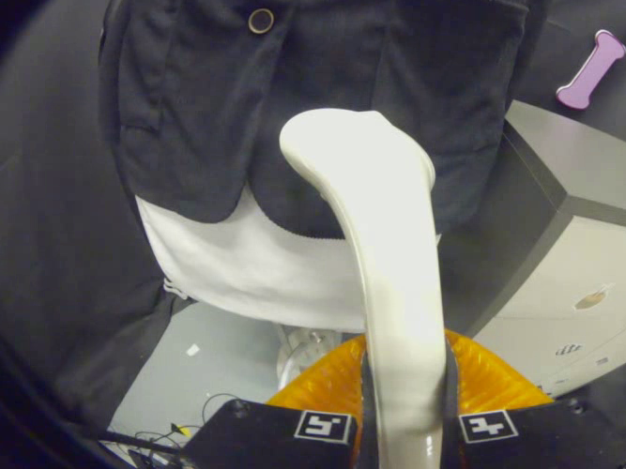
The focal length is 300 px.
Quick one: depth of the jacket at x=329, y=30?
(A) 6.5 in (B) 3.9 in
A

Please estimate how far the boxy cabinet at x=613, y=265 lies from the surface at x=388, y=47.
(A) 6.5 in (B) 10.9 in (C) 2.4 in (D) 3.9 in
B

Need to know the nearer one: the boxy cabinet at x=613, y=265 or the garment steamer at x=387, y=246.
(A) the boxy cabinet (B) the garment steamer
B

does the smooth white shirt at x=245, y=265 exceed 6 in in distance from the camera
(A) Yes (B) No
A

Could you figure out which of the surface at x=219, y=325 and the surface at x=388, y=47 is farther away?
(A) the surface at x=388, y=47 (B) the surface at x=219, y=325
B

Please report the distance between the lens and the surface at x=445, y=79.
(A) 3.2 in (B) 6.9 in
B

Is the distance from the camera to the pale grey floor at x=200, y=369 smaller than the distance from the camera to the surface at x=454, y=405?
(A) No (B) Yes
A

The surface at x=430, y=75 — depth?
(A) 6.9 in (B) 1.5 in (C) 4.1 in (D) 2.5 in
A

